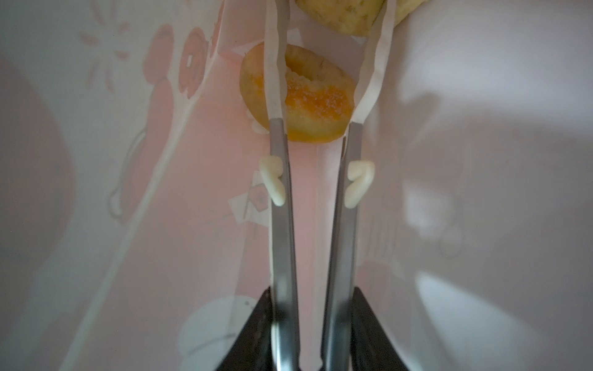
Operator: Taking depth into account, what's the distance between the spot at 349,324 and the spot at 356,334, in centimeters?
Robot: Best guess: 0.7 centimeters.
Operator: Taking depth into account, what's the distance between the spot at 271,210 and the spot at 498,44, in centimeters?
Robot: Best guess: 10.1 centimeters.
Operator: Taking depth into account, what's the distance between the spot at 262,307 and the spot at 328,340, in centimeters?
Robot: Best guess: 2.6 centimeters.
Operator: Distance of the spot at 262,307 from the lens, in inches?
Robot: The camera is 3.1 inches from the spot at 262,307.
